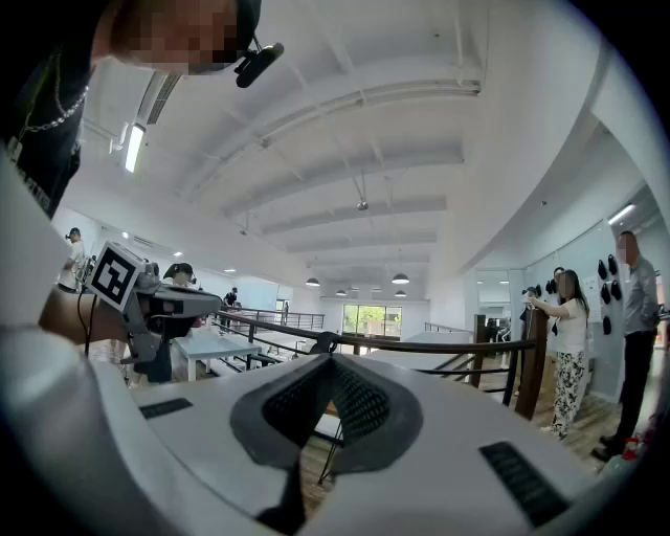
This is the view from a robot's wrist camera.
[request] How much further from the lens than the railing at (419, 347) is pixel (419, 319)? (in meters) Round it. Return JSON.
[reply] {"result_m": 4.9}
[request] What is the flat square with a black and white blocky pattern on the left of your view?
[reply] It is a printed square marker, attached to a grey device.
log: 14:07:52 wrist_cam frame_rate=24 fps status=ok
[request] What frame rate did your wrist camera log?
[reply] My wrist camera logged a frame rate of 24 fps.
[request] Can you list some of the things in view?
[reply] People, railings, a white table, hanging lamps, windows
[request] Range to pixel (308, 324)? (in meters) Round it. Return JSON.
[reply] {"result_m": 6.1}
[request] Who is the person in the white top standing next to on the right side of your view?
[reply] A person in dark trousers
